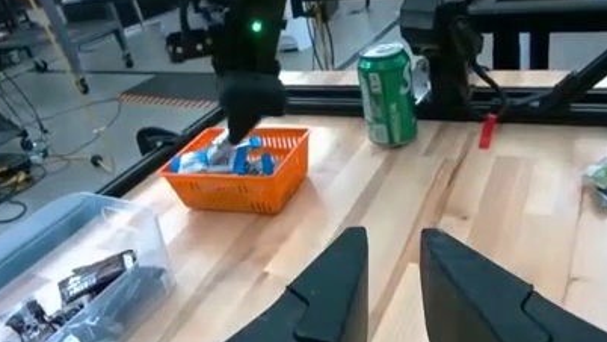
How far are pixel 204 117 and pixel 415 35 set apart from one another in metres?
0.37

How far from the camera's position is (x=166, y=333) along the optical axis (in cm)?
43.1

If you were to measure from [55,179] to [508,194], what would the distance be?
2.97 m

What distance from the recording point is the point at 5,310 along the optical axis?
50.7 centimetres

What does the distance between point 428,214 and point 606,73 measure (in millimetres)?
269

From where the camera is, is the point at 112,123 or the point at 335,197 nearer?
the point at 335,197

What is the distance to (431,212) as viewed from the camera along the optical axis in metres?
0.49

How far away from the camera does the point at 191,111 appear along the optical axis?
3.46m

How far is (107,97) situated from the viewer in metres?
4.08

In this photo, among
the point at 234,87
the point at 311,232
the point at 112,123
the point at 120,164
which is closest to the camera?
the point at 234,87

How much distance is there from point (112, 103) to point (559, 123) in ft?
12.47

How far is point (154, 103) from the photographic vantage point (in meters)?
3.72

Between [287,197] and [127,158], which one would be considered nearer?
[287,197]

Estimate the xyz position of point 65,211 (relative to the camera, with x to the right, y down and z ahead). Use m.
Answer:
(-0.250, 0.042, 0.543)

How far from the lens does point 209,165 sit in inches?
22.20

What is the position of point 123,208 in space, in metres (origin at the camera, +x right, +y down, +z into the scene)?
(-0.169, 0.035, 0.479)

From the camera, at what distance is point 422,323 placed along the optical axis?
0.38m

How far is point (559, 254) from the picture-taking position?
0.40 meters

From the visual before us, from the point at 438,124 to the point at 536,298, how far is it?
60.0 centimetres

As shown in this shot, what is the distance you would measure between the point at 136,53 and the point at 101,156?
2.28 meters

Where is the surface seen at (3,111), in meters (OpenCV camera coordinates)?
(-2.274, -0.458, 3.931)

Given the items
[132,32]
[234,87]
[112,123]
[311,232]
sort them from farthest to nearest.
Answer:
[132,32] > [112,123] > [311,232] > [234,87]
